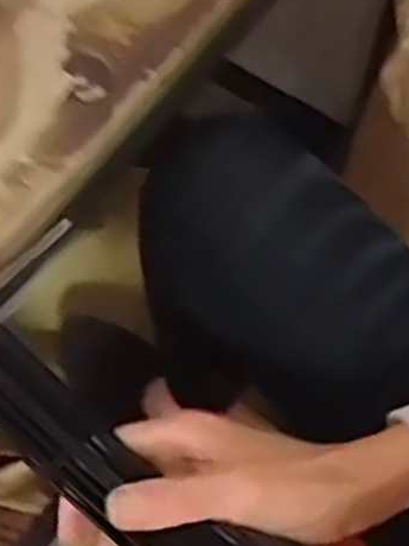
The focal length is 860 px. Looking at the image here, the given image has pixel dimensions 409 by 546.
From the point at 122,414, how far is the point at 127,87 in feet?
1.845

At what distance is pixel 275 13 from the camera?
3.360ft

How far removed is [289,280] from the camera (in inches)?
18.49

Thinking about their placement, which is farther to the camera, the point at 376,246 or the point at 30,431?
the point at 376,246

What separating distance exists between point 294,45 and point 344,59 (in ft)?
0.212

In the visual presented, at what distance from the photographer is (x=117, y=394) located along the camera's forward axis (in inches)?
36.99

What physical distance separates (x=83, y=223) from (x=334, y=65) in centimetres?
36.0

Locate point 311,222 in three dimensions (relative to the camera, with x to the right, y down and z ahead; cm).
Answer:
(5.6, -2.7, 45.7)

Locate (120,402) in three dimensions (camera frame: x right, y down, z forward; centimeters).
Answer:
(-9.3, 14.3, 94.0)

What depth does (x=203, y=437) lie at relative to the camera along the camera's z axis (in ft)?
1.266

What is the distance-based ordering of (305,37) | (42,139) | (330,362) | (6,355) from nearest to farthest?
(6,355)
(42,139)
(330,362)
(305,37)

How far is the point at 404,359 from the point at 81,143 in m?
0.207

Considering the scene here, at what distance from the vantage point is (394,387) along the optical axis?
47.5 cm

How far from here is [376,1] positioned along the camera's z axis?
928 mm

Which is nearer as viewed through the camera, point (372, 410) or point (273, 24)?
point (372, 410)

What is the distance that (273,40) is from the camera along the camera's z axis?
105.5 cm

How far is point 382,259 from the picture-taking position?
46.4 centimetres

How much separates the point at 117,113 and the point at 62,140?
0.033 m

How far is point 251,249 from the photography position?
0.467 metres

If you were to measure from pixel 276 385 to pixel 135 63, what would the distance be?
7.91 inches

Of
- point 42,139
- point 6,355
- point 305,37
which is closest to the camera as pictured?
point 6,355

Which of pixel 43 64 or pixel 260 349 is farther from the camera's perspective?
pixel 260 349

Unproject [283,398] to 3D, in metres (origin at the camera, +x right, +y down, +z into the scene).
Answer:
(0.047, 0.074, 0.512)
